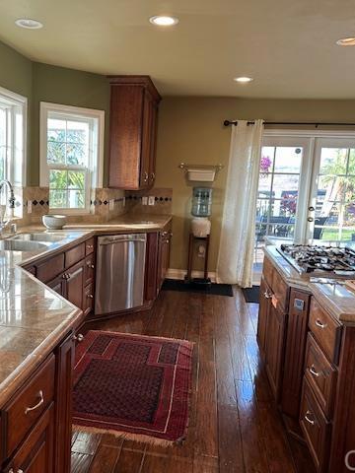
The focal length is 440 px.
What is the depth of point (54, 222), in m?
3.92
